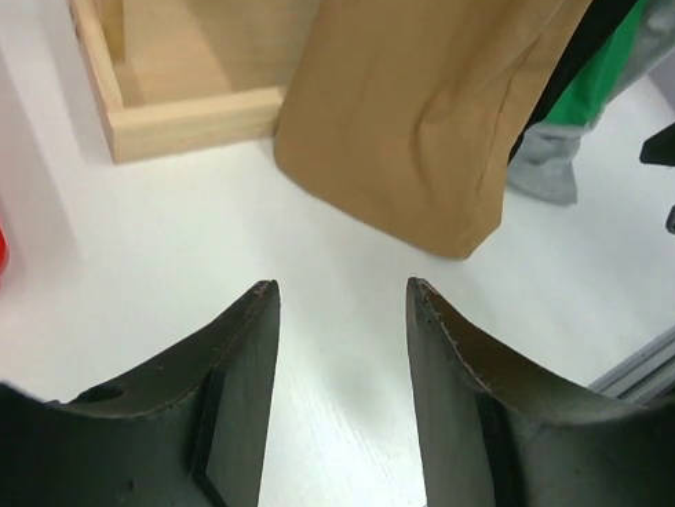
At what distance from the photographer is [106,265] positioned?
387 millimetres

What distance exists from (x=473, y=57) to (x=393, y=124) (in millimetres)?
79

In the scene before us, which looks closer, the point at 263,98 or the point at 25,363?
the point at 25,363

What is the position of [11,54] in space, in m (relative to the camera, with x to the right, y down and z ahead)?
(-0.265, -0.161, 0.424)

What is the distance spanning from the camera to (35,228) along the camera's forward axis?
0.381 m

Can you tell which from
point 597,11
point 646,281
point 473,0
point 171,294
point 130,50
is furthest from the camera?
point 646,281

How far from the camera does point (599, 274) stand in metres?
0.527

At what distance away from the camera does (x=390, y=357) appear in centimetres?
42.8

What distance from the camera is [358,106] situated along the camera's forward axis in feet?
1.343

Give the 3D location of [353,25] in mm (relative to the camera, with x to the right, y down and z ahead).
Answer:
(11, -162, 374)

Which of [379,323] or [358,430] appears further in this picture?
[379,323]

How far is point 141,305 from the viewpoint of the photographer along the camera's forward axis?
38.5cm

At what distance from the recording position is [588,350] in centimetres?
48.9

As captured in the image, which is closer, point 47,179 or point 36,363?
point 36,363

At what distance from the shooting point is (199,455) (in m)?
0.072

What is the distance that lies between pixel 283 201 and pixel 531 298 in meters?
0.240

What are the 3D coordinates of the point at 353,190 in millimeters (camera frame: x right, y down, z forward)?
(13, -53, 447)

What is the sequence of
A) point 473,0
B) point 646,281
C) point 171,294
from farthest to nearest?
point 646,281
point 171,294
point 473,0

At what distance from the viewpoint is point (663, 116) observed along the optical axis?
659 mm

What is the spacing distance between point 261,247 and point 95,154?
0.484 feet

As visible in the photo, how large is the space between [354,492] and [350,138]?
261mm

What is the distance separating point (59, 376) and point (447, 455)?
0.330 m

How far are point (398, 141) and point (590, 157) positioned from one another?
28.3 cm
